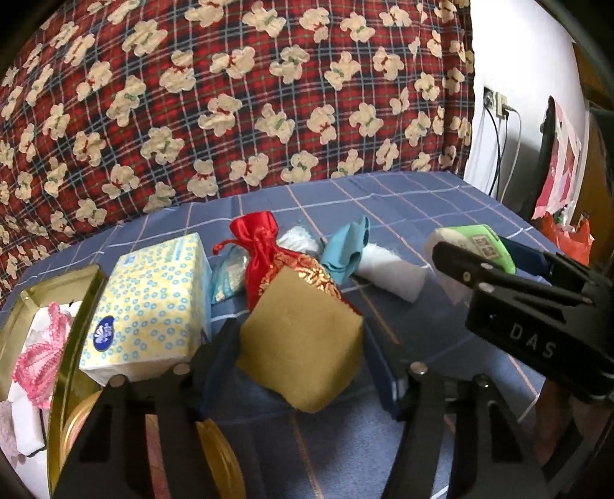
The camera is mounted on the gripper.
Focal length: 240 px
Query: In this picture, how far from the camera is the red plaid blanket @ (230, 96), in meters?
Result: 0.295 meters
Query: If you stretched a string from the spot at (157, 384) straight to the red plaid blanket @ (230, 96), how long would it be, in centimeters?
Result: 39.1 centimeters
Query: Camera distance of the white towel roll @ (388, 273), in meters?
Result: 0.189 meters
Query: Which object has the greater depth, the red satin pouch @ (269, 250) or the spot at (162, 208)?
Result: The spot at (162, 208)
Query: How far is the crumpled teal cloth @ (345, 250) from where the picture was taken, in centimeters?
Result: 18.6 centimeters
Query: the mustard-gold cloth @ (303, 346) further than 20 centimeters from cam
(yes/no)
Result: No
